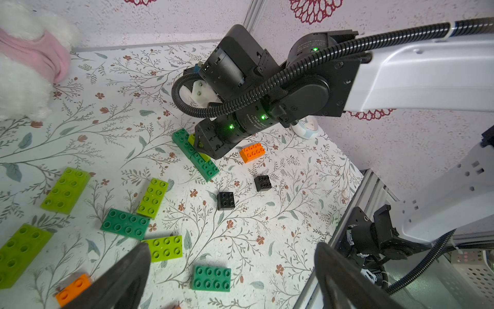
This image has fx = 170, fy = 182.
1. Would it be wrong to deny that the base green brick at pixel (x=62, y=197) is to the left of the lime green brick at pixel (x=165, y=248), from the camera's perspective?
yes
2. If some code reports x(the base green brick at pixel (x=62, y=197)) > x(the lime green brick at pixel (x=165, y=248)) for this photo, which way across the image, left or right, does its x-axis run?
left
